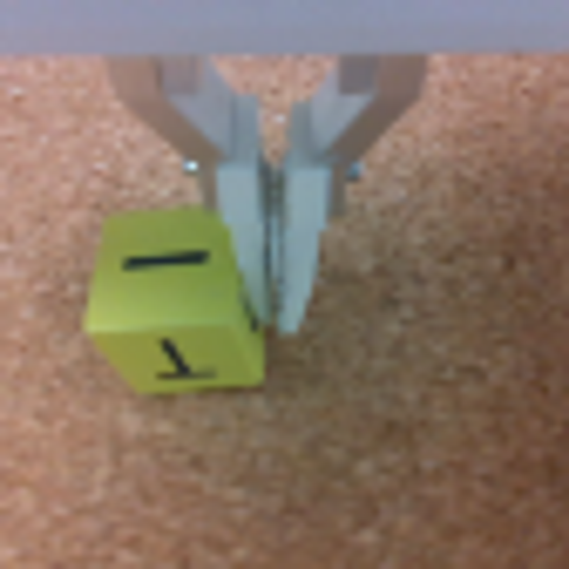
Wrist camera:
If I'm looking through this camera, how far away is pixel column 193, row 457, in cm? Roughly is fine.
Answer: 18 cm
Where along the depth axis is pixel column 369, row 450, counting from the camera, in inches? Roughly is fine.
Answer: 7 in
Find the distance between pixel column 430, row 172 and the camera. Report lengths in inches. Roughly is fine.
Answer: 8 in
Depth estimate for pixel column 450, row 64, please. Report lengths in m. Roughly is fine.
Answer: 0.24 m
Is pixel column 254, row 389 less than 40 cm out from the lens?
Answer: Yes
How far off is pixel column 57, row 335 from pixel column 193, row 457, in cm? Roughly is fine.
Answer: 5 cm
